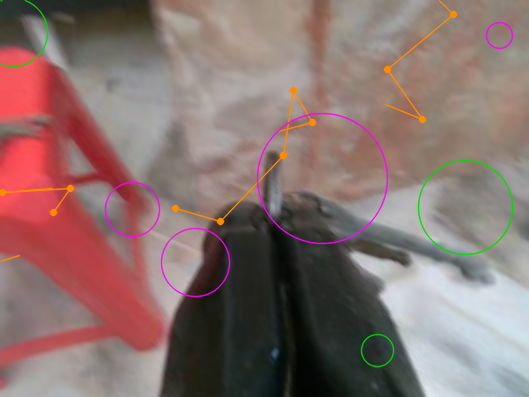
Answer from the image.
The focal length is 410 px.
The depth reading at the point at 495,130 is 0.581 m.
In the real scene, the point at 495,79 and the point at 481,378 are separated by 0.502 m, point to point.
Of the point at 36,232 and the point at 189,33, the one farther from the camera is the point at 36,232.
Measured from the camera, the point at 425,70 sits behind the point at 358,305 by 0.385 m.
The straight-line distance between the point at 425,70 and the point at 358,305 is 0.445 m.
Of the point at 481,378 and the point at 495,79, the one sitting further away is the point at 481,378.
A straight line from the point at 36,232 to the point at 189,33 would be 0.246 m long.
